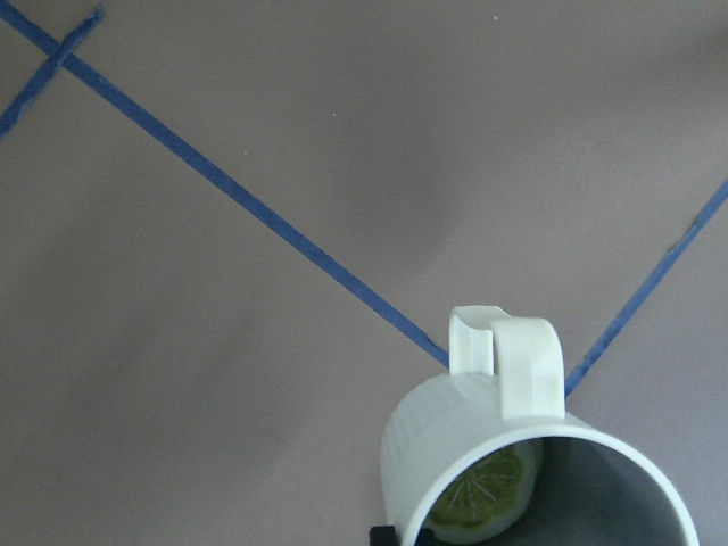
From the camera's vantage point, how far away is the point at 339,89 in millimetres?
341

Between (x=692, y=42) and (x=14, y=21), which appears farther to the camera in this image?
(x=692, y=42)

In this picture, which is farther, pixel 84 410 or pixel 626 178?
pixel 626 178

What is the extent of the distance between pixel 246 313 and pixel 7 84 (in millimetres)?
198

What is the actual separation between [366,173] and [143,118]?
0.469ft

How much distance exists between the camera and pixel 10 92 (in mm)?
316

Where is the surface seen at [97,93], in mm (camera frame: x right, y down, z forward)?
(-163, -111, 322)

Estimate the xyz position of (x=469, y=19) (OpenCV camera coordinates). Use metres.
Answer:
(0.069, -0.168, 0.347)

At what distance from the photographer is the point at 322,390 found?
0.362 meters

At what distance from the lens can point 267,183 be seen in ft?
1.121

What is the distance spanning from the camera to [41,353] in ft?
1.099

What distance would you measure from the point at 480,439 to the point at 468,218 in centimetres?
23.7

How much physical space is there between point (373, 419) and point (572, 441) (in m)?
0.192

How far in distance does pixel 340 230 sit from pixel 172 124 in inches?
4.88

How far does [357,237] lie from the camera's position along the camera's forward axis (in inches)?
13.92

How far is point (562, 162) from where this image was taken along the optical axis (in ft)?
1.204

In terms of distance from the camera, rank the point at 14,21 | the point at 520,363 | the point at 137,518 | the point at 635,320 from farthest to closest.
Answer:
the point at 635,320 → the point at 137,518 → the point at 14,21 → the point at 520,363

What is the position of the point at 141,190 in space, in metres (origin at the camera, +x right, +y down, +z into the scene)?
(-0.140, -0.054, 0.332)

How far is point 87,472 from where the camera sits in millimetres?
346

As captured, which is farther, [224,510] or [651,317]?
[651,317]

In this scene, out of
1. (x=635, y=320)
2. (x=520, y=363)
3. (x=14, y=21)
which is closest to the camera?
(x=520, y=363)

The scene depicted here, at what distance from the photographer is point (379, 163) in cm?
35.0

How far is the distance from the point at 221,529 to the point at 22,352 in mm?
175
